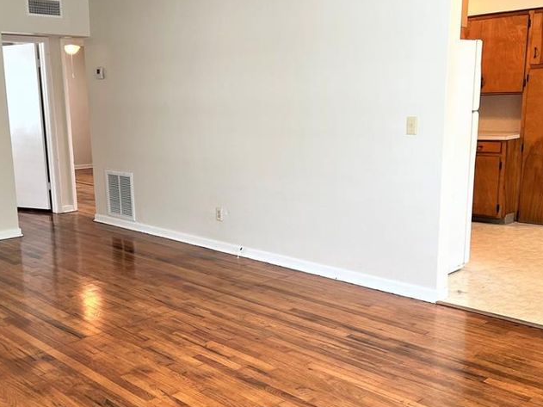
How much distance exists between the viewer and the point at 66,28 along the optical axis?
6371 mm

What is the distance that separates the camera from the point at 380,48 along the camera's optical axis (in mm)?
4159

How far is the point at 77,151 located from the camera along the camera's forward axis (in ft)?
38.9

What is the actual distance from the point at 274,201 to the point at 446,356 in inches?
84.2

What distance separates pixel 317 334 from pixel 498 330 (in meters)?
1.06

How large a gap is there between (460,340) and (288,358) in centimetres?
101

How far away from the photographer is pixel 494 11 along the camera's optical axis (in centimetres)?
657

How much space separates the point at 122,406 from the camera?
2653mm

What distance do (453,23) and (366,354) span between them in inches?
82.8

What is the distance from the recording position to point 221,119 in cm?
532

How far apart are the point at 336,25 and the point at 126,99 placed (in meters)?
2.78

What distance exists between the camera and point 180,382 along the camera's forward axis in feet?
9.52

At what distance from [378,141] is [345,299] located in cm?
112

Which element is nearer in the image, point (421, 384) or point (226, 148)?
point (421, 384)

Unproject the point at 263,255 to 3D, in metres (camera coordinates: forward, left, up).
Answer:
(5.13, 0.07, -0.45)

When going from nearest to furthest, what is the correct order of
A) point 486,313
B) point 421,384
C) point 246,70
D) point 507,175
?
point 421,384 < point 486,313 < point 246,70 < point 507,175

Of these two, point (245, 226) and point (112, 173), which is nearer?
point (245, 226)

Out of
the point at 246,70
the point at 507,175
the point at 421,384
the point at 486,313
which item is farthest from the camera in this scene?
the point at 507,175

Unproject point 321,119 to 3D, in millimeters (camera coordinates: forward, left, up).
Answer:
(4554, -369, 632)

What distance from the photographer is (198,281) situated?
458 centimetres

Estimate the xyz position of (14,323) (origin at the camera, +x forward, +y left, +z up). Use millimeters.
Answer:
(3647, 1640, -769)

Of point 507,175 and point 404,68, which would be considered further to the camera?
point 507,175

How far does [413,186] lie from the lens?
13.5 ft
